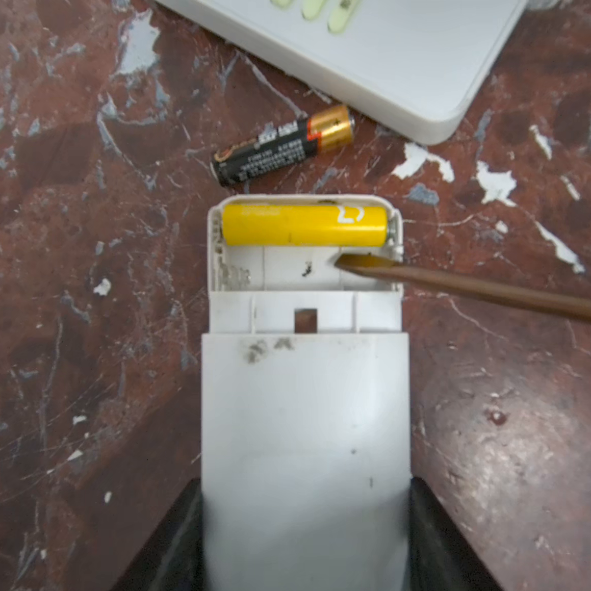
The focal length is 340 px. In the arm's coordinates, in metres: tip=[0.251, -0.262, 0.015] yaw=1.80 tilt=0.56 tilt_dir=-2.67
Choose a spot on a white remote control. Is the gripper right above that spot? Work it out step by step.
White remote control: pixel (304, 413)
Going straight down, the gripper lands at: (308, 503)
Error right in the picture ≈ 0.001 m
Error up in the picture ≈ 0.025 m
Picture right, in the arm's axes = (cos(yaw), sin(yaw)) = (cos(1.80), sin(1.80)) = (-0.227, 0.974)
Picture up, in the arm's axes = (-sin(yaw), cos(yaw)) = (-0.974, -0.227)
Move = error right × picture right + error up × picture up = 0.001 × (-0.227, 0.974) + 0.025 × (-0.974, -0.227) = (-0.025, -0.005) m
New position = tip + move = (0.251, -0.262) + (-0.025, -0.005) = (0.226, -0.267) m
Distance to move = √((-0.025)² + (-0.005)²) = 0.025 m
Lined up (within 0.02 m)? 0.025 ≥ 0.02, so no
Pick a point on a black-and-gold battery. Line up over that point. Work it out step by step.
Black-and-gold battery: pixel (281, 143)
Going straight down, the gripper lands at: (308, 503)
Error right in the picture ≈ -0.008 m
Error up in the picture ≈ 0.094 m
Picture right, in the arm's axes = (cos(yaw), sin(yaw)) = (cos(1.80), sin(1.80)) = (-0.227, 0.974)
Picture up, in the arm's axes = (-sin(yaw), cos(yaw)) = (-0.974, -0.227)
Move = error right × picture right + error up × picture up = -0.008 × (-0.227, 0.974) + 0.094 × (-0.974, -0.227) = (-0.090, -0.029) m
New position = tip + move = (0.251, -0.262) + (-0.090, -0.029) = (0.161, -0.291) m
Distance to move = √((-0.090)² + (-0.029)²) = 0.095 m
Already lined up (within 0.02 m)? 0.095 ≥ 0.02, so no
